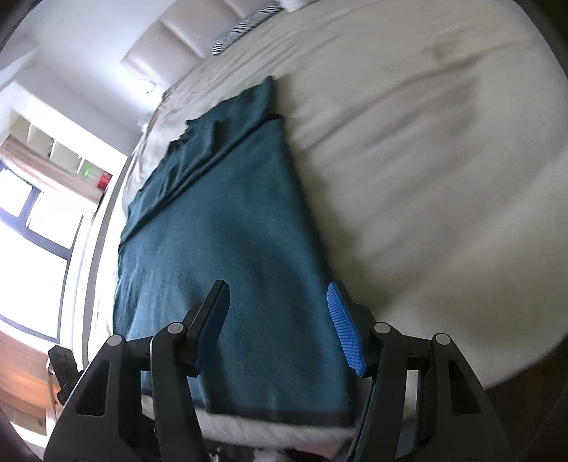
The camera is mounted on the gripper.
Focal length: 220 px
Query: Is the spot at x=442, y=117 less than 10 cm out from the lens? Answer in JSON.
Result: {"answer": false}
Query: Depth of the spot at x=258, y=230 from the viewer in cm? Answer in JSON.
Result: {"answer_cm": 23.2}
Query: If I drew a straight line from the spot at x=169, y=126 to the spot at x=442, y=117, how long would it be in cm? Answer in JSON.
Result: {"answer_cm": 98.8}
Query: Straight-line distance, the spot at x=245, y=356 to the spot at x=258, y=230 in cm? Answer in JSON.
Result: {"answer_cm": 12.9}
